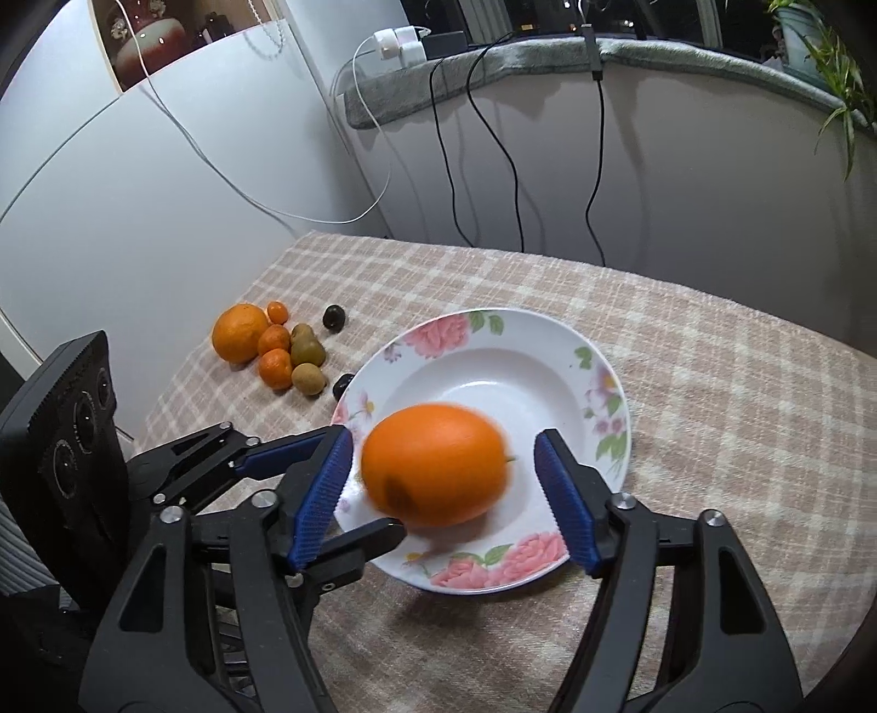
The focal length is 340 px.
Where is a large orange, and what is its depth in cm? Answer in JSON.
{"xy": [433, 461], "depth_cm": 13.8}
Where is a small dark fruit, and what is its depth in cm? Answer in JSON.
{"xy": [333, 318], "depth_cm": 31.8}
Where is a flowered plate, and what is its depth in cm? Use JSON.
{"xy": [519, 367], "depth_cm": 21.9}
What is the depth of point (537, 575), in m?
0.12
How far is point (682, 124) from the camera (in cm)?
23.9
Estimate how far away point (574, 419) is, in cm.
18.2
